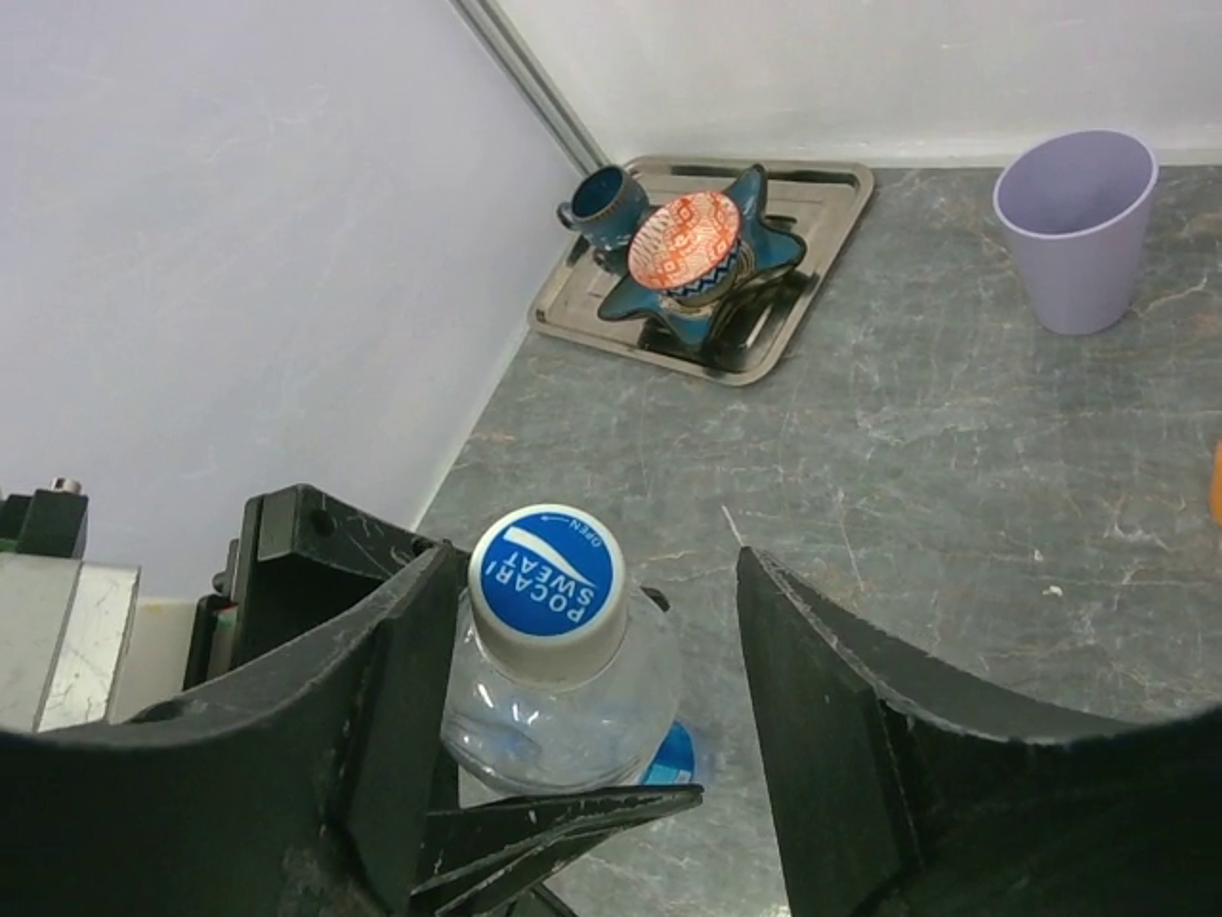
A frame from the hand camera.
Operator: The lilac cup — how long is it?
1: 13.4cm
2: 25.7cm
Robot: 1
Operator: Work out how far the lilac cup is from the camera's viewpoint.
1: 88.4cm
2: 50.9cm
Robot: 2
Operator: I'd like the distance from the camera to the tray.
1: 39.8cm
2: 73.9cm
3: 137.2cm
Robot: 2
